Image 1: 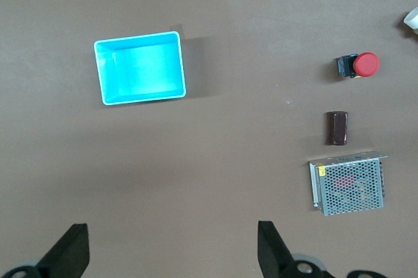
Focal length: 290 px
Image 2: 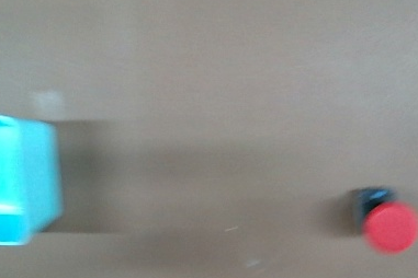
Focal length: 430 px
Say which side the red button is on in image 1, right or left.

right

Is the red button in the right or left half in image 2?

right

